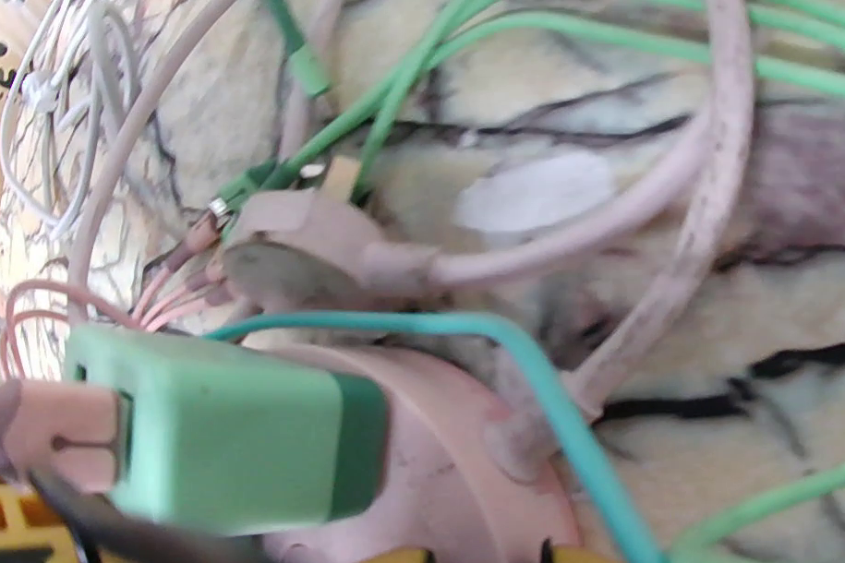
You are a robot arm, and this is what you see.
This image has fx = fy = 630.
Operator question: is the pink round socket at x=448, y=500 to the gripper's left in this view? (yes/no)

yes

